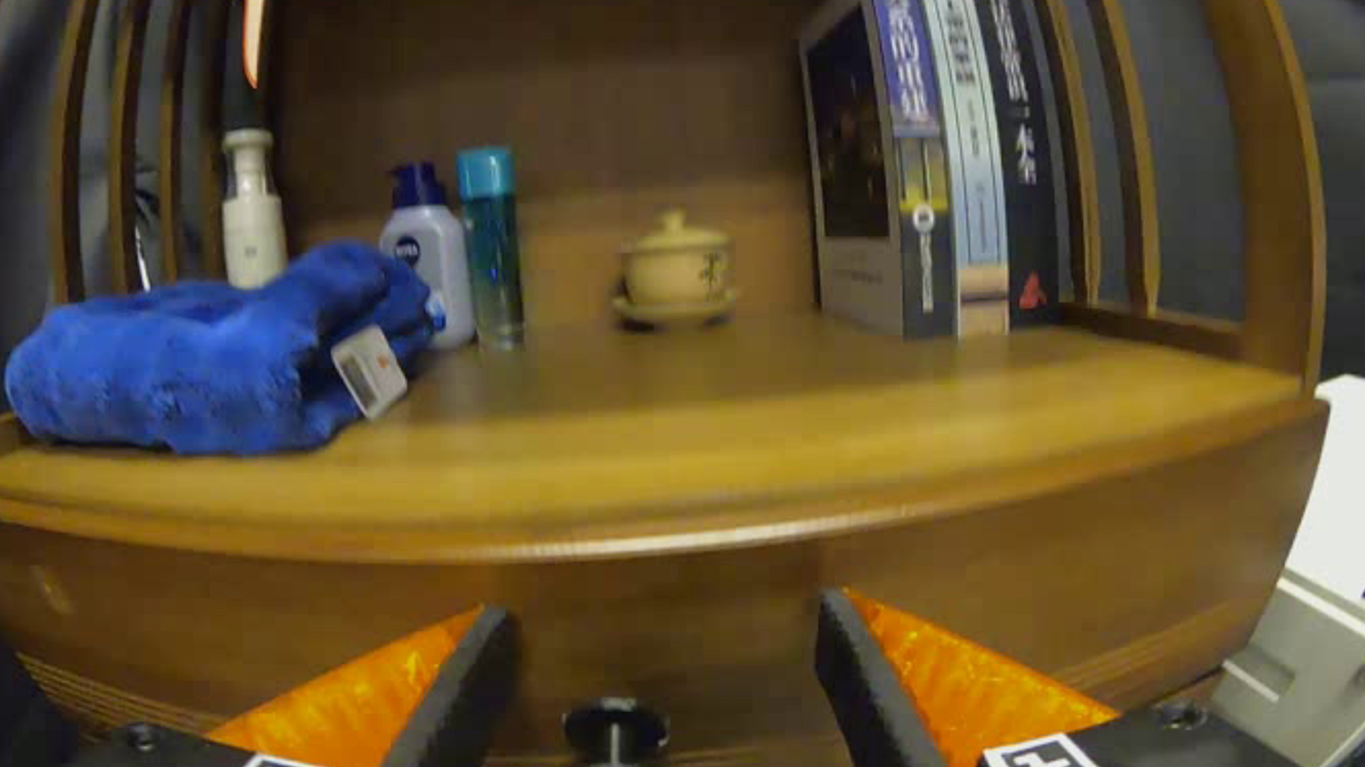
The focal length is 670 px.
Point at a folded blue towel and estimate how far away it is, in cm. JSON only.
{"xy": [206, 360], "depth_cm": 20.3}
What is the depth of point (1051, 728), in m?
0.073
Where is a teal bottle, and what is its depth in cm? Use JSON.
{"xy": [492, 247], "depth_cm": 44.8}
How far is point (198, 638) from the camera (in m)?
0.154
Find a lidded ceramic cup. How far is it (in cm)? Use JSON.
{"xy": [675, 272], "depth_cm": 44.7}
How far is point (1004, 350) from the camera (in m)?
0.308
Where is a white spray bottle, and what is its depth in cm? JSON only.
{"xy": [251, 212], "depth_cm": 41.4}
